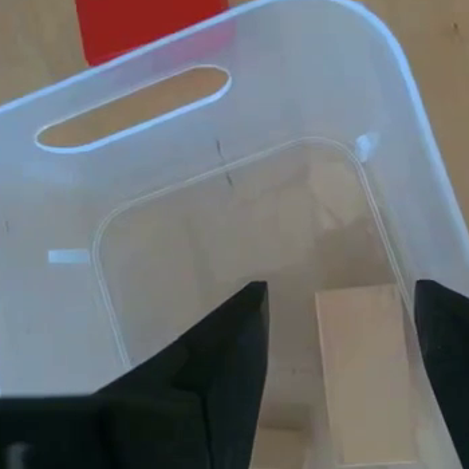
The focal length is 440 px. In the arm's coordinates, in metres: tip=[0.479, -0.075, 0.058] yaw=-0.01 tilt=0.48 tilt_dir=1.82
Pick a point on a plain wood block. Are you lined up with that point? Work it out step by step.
Plain wood block: pixel (365, 366)
Spot straight below the gripper: (347, 294)
Offset right in the image ≈ 0.006 m
Offset up in the image ≈ -0.025 m
Image right, in the arm's axes = (cos(yaw), sin(yaw)) = (cos(-0.01), sin(-0.01)) = (1.000, -0.010)
Image up, in the arm's axes = (-sin(yaw), cos(yaw)) = (0.010, 1.000)
Move = offset right × image right + offset up × image up = 0.006 × (1.000, -0.010) + (-0.025) × (0.010, 1.000) = (0.006, -0.025) m
Goal = tip + move = (0.479, -0.075) + (0.006, -0.025) = (0.485, -0.100) m
Length of the move = √(0.006² + (-0.025)²) = 0.026 m
Lined up (within 0.02 m)? 0.026 ≥ 0.02, so no
